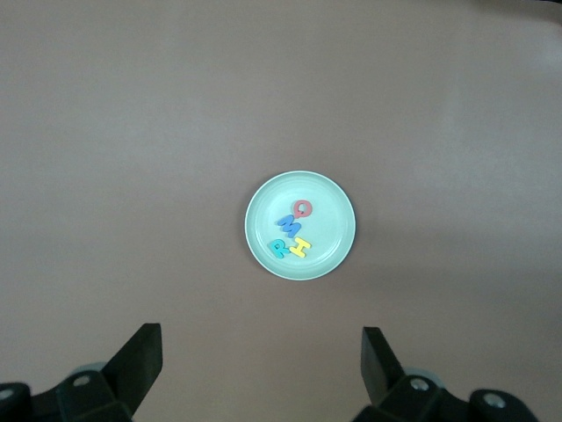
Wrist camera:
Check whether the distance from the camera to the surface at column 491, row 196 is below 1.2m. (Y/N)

Y.

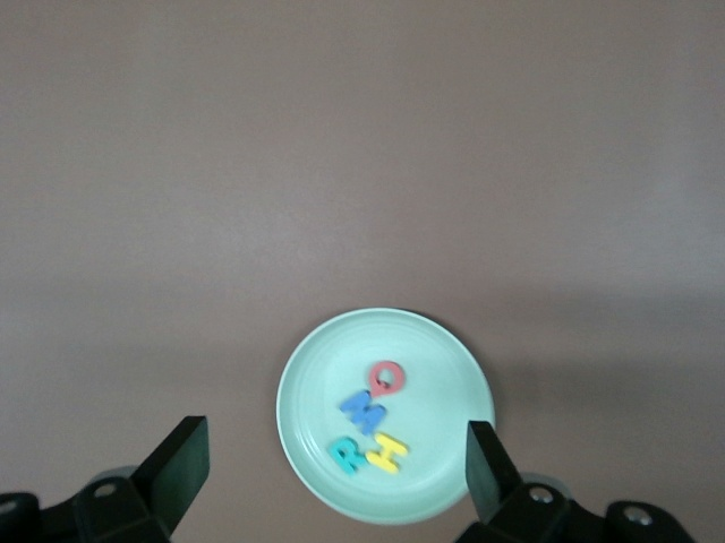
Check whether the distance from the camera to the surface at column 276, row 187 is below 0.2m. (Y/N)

N.

